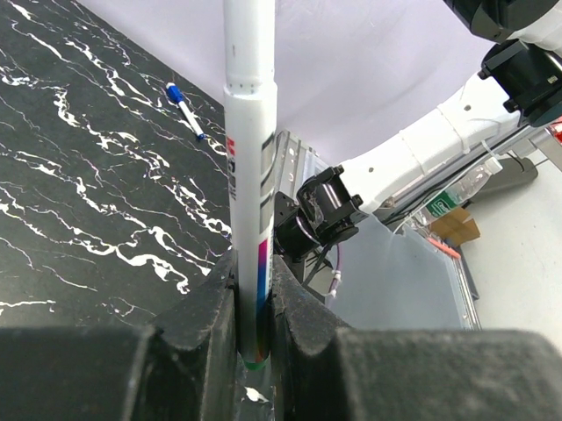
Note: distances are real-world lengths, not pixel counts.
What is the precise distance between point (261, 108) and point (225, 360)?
0.054 m

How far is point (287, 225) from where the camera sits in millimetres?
537

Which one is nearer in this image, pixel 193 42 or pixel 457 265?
pixel 193 42

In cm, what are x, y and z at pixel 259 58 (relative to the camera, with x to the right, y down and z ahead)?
(-0.4, -2.6, 6.6)

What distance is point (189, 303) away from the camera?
0.091 m

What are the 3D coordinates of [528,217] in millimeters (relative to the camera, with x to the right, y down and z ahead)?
(1614, 43, 2559)

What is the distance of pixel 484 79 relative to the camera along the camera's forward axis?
0.420m

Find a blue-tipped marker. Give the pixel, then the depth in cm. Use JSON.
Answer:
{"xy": [183, 107], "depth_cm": 60.2}

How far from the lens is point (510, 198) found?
8.979ft

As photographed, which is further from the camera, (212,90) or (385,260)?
(385,260)

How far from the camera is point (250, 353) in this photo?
0.379 ft

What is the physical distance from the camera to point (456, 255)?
979mm

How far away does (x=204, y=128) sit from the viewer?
2.019ft

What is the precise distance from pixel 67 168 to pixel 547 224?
9.081 ft

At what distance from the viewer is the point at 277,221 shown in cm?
58.6

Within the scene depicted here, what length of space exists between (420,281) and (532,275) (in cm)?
197.3

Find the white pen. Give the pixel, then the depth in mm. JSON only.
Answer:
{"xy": [249, 158], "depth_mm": 79}

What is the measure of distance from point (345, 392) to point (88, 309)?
14.48 inches

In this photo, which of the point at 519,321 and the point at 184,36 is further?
the point at 519,321
